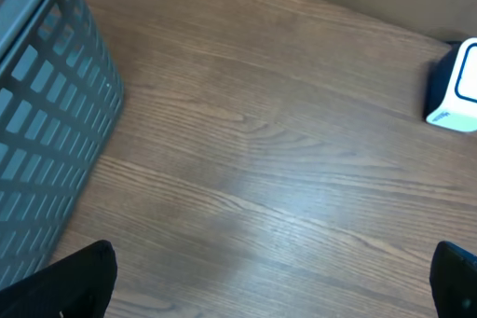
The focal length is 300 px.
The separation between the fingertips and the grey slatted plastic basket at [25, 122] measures 25.0 cm.
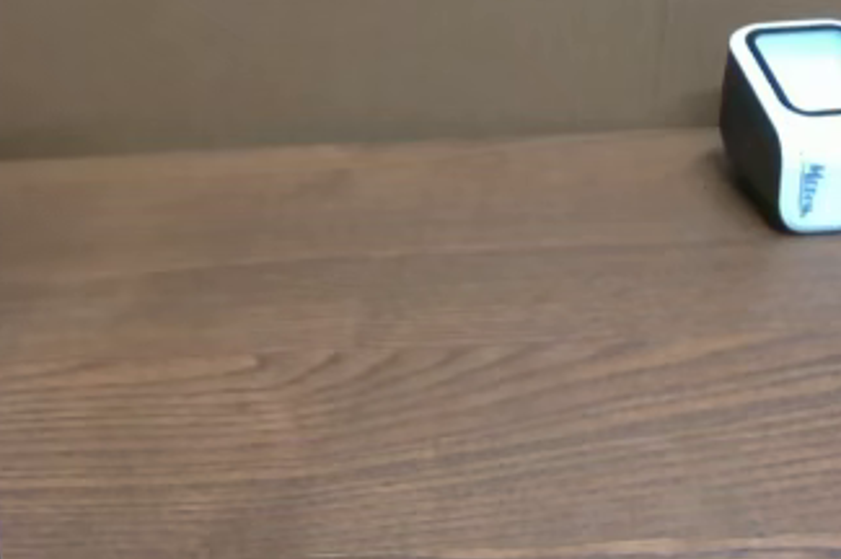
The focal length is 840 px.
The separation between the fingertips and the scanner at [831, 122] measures 44.4 cm.
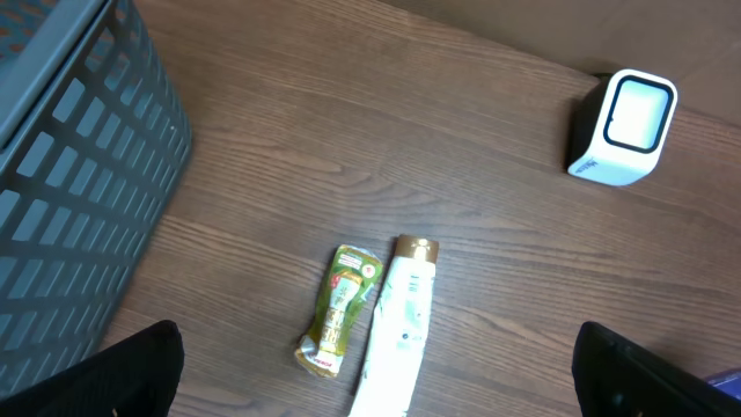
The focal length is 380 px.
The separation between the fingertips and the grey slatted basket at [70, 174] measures 25.0 cm.
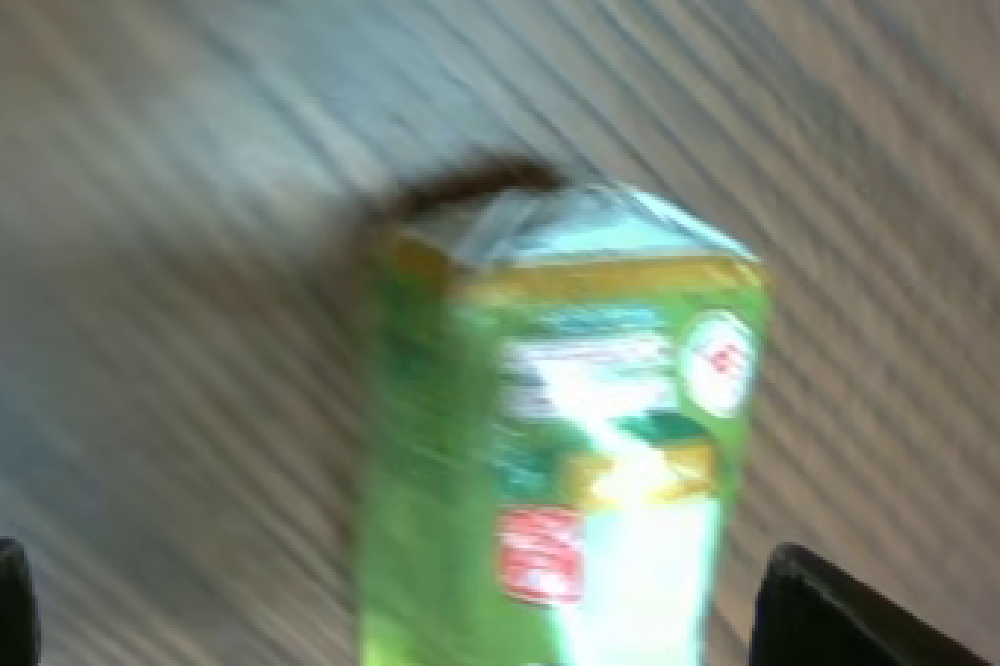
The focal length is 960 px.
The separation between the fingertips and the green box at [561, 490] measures 4.8 cm.
